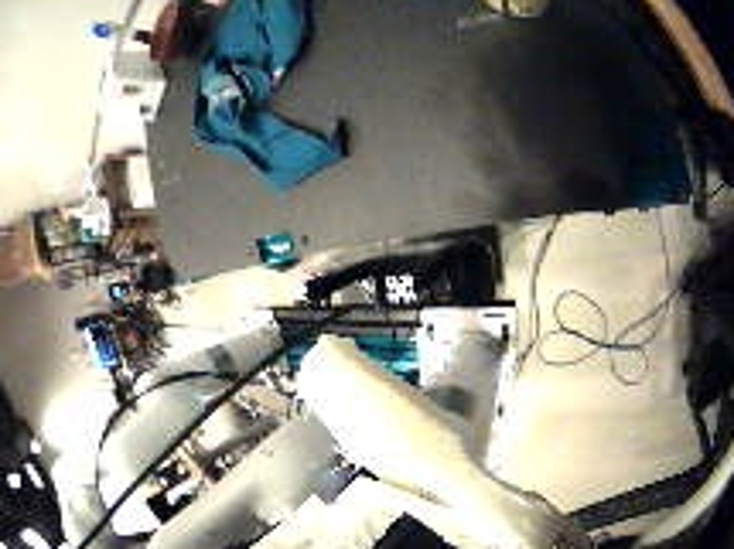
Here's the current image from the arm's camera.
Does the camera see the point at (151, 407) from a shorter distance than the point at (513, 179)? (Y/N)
N
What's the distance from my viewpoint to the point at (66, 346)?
217.2 centimeters
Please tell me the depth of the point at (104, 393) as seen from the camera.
257.0 centimeters
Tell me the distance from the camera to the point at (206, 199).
49.9 centimeters
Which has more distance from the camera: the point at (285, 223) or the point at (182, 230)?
The point at (182, 230)
